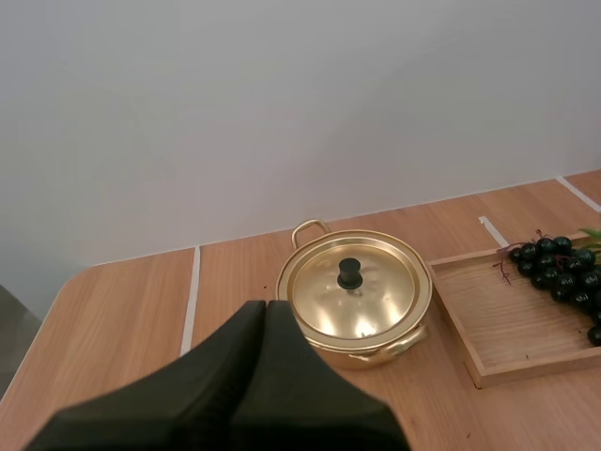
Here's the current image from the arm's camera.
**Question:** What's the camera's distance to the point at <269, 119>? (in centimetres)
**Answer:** 48.1 cm

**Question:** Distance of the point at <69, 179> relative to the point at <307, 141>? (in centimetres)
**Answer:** 33.1 cm

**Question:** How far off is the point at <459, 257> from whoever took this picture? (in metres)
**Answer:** 0.472 m

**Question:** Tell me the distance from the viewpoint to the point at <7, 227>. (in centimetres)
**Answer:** 52.9 cm

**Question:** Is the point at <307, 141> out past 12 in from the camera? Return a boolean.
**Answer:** True

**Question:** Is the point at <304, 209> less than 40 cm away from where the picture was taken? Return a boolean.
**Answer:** False

